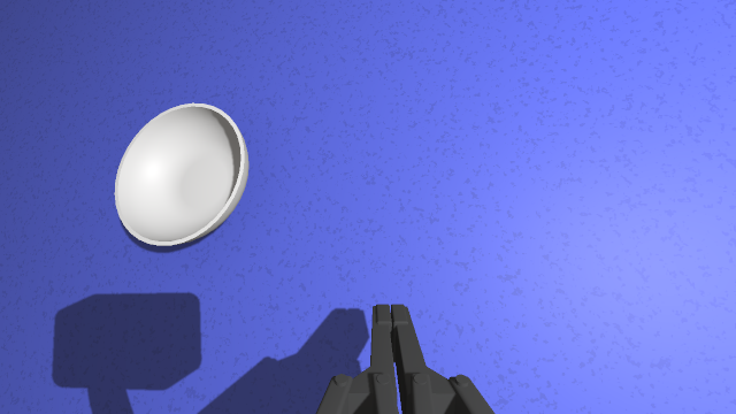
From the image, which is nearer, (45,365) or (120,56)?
(45,365)

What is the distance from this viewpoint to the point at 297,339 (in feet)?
0.767

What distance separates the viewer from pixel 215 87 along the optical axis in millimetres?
309

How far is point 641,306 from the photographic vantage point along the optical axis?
0.633ft

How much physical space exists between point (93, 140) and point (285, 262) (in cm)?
24.8

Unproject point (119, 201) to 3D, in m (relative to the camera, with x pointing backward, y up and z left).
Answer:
(-0.258, 0.004, 0.194)

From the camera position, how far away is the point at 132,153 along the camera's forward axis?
27.1 centimetres

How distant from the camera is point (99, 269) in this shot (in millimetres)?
288

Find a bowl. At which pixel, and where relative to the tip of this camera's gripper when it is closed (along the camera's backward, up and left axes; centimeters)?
[182,175], offset (-11.2, 8.9, 17.3)

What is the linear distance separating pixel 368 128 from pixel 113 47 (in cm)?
30.9

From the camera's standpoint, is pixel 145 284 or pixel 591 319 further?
pixel 145 284

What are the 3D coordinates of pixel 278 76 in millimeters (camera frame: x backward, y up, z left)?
(-295, 116, 79)

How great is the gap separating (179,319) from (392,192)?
192 millimetres

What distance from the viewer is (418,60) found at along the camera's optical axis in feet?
0.875

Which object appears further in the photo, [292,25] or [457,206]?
[292,25]

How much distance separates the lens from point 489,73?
0.820 ft

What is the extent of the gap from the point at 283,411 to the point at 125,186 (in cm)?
21.1

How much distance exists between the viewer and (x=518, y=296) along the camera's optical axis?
20.9cm
